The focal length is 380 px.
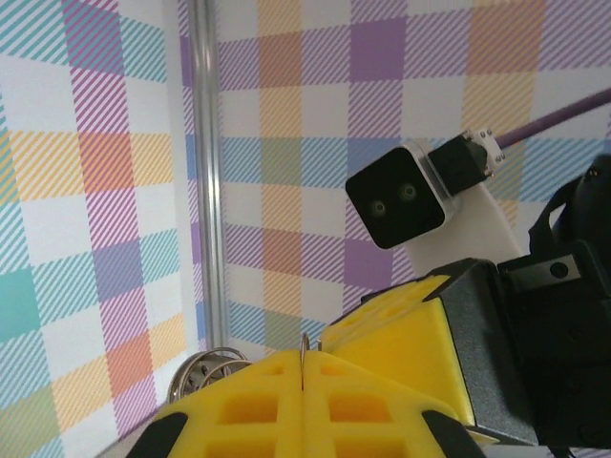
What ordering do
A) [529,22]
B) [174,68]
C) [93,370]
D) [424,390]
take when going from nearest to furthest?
[424,390]
[529,22]
[93,370]
[174,68]

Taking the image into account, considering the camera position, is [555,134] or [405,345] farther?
[555,134]

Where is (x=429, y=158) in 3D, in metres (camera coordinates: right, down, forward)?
(0.058, -0.032, 0.169)

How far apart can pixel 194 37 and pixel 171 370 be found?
64.8cm

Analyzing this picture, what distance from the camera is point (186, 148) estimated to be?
72.4 cm

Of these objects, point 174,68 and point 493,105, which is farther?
point 174,68

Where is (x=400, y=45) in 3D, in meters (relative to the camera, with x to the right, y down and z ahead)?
(0.152, -0.280, 0.563)

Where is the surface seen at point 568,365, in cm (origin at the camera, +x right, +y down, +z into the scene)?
(9.2, 4.7, 12.8)

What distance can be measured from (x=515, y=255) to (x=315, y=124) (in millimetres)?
533

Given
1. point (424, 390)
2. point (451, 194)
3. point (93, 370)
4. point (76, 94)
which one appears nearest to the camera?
point (424, 390)

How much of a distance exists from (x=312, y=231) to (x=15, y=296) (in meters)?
0.457

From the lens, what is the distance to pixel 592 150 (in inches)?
19.12

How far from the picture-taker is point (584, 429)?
0.120m

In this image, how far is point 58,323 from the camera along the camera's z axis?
536mm

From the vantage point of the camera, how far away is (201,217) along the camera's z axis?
2.549 feet

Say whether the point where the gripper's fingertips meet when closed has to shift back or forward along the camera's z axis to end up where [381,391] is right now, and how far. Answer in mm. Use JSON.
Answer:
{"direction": "back", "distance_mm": 22}

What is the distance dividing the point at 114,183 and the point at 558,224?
23.24 inches

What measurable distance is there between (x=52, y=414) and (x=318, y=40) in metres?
0.708

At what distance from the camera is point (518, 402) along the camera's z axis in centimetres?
11.7

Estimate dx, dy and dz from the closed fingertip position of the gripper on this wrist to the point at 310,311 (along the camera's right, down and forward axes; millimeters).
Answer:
(20, 125, 647)

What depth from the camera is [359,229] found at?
2.158 ft

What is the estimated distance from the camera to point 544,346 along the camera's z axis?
133 millimetres

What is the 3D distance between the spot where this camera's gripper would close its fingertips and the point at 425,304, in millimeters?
41

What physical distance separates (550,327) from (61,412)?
65.8 centimetres

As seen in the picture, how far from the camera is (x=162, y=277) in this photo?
0.707 m

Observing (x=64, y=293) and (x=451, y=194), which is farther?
(x=64, y=293)

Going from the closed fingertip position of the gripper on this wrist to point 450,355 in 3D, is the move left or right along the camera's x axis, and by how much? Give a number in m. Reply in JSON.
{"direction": "right", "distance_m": 0.040}
